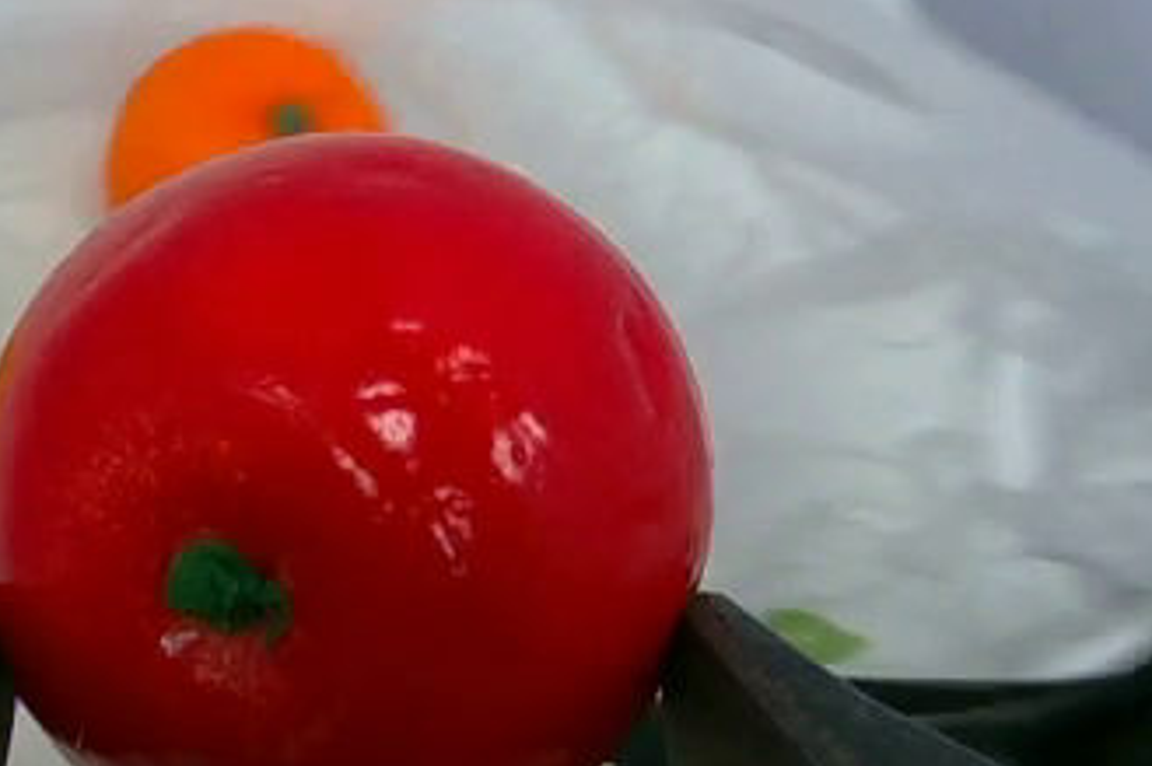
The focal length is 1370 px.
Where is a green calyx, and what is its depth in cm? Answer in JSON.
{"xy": [215, 582], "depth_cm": 11.3}
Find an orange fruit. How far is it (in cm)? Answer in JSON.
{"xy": [239, 89], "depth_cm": 34.1}
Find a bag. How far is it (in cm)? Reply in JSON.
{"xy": [1017, 379], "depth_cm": 48.7}
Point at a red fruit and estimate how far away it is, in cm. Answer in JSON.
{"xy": [341, 459], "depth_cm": 11.2}
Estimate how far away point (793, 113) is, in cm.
48.7
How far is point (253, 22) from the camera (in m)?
0.412
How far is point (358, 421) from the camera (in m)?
0.112
